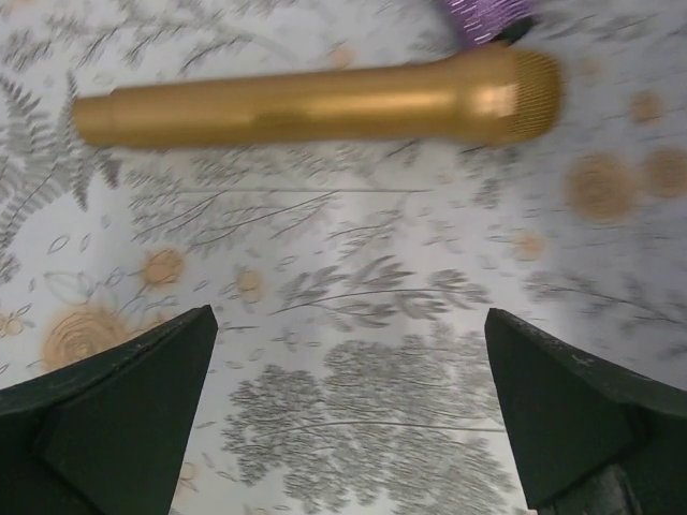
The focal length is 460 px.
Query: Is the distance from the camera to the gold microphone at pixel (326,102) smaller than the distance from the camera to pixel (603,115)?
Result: yes
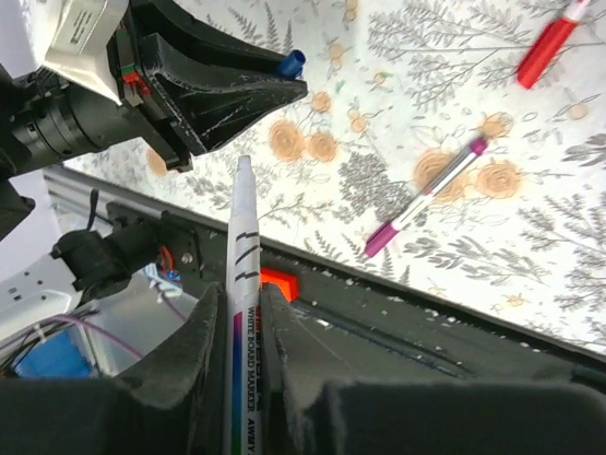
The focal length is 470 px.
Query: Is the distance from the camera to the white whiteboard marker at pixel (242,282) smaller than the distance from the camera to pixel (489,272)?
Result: yes
